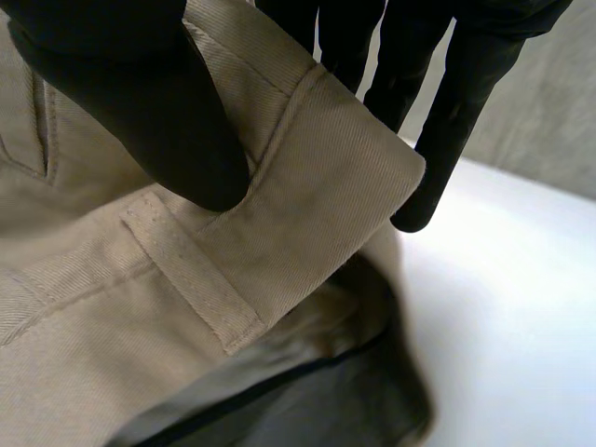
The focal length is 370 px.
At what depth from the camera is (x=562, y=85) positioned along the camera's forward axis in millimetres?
446

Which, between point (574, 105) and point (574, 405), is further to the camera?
point (574, 105)

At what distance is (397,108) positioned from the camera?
0.14 m

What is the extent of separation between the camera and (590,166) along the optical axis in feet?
1.46

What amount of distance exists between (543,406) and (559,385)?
0.02 meters

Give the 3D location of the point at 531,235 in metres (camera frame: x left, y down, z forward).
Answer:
(-0.244, 0.015, 0.375)

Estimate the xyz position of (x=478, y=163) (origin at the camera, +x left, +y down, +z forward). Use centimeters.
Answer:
(-26.3, -8.2, 52.4)

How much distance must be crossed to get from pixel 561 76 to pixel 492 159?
0.12 m

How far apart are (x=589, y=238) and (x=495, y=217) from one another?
91 millimetres

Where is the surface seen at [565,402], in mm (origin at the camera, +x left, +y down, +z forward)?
(-176, 119, 236)

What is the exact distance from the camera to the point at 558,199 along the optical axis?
0.45 meters

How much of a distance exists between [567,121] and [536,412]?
1.239 feet

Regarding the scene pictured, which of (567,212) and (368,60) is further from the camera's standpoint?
(368,60)

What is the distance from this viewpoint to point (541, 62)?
0.46 meters

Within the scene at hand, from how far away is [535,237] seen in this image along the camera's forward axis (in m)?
0.37

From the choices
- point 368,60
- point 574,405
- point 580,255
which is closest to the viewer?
point 574,405

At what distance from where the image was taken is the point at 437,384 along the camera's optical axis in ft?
0.80

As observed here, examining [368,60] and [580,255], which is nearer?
[580,255]

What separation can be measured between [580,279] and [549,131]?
0.23m

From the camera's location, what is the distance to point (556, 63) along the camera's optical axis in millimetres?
445

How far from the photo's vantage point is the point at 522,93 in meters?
0.48

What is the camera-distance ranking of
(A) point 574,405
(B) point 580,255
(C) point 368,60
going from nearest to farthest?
(A) point 574,405 < (B) point 580,255 < (C) point 368,60

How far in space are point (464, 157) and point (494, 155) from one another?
4.1cm
